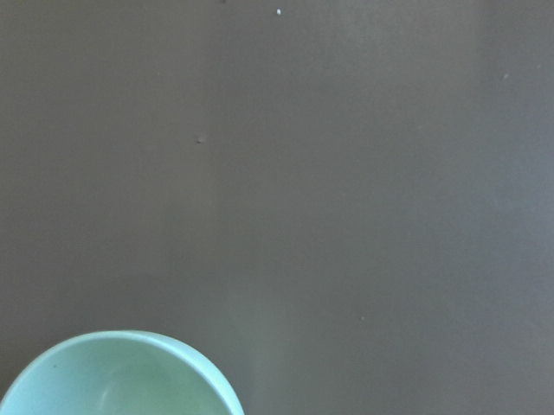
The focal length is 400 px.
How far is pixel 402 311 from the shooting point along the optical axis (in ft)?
0.769

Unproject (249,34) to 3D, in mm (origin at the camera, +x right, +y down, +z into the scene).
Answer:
(-18, -110, 256)

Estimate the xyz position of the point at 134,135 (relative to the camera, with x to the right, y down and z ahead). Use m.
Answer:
(-0.093, -0.046, 0.260)

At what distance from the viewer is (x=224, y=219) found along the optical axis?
0.820 feet

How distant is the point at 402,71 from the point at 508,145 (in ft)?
0.250

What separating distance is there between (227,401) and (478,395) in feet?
0.464

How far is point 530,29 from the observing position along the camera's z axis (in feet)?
0.777

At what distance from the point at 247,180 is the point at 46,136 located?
0.140m

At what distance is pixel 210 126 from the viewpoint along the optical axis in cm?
25.5

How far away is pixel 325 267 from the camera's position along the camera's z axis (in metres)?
0.241

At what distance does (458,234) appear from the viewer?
234mm

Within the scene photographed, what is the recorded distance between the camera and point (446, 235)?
0.234 m

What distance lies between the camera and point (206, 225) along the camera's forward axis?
0.251m

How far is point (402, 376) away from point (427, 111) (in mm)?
157

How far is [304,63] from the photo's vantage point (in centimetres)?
25.1

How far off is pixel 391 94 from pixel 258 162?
0.091 meters

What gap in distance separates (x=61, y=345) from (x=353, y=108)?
0.690 feet

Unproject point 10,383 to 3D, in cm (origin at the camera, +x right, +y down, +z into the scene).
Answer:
(-17.5, 11.6, 26.0)
